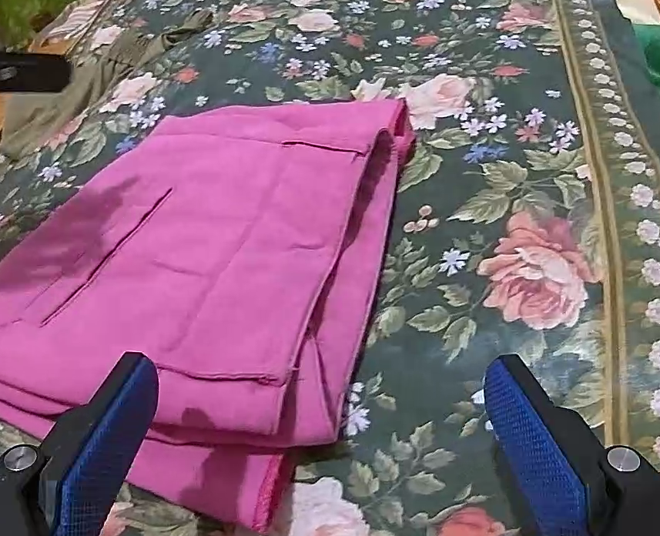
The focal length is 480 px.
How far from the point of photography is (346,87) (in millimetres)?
350

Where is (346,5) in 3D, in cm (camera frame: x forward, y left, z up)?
(42.9, -1.8, 26.4)

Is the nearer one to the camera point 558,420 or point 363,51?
point 558,420

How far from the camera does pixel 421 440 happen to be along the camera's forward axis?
16.1cm

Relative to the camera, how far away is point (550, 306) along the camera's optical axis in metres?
0.176

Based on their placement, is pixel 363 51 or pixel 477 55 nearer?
pixel 477 55

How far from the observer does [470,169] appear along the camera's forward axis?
249mm

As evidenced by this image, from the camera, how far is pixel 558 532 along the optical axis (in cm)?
6.9

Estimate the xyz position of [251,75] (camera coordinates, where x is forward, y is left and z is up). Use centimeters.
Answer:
(35.8, 6.3, 15.5)

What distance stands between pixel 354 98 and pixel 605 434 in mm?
289

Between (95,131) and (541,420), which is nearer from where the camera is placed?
(541,420)

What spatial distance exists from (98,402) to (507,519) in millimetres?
124

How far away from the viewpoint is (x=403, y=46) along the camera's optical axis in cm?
38.5

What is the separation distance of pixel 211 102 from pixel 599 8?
33.9 cm

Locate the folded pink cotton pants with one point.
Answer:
(210, 261)

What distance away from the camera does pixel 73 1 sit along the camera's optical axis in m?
1.365

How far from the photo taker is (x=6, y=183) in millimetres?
341

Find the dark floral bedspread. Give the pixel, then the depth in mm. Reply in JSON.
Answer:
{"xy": [526, 161], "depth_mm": 233}
